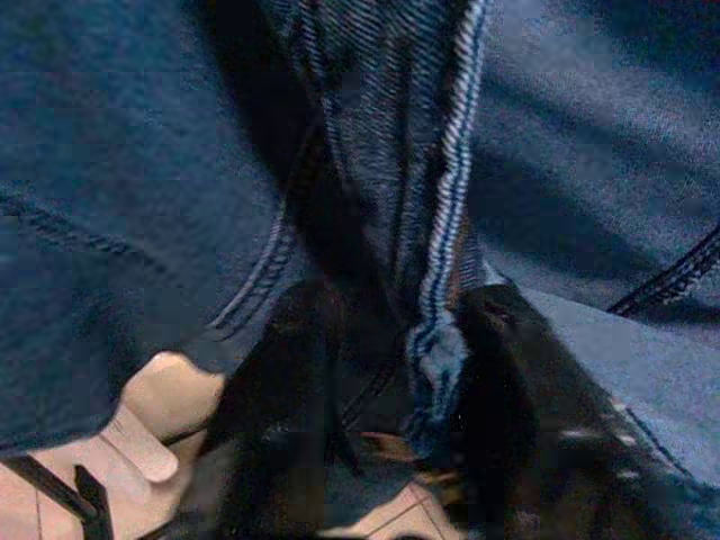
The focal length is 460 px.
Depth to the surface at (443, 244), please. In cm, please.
7 cm
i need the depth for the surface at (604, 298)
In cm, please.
14 cm
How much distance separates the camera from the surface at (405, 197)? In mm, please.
70 mm
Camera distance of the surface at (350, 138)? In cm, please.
7 cm
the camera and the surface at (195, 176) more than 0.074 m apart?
yes
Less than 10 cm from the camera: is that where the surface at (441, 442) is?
yes
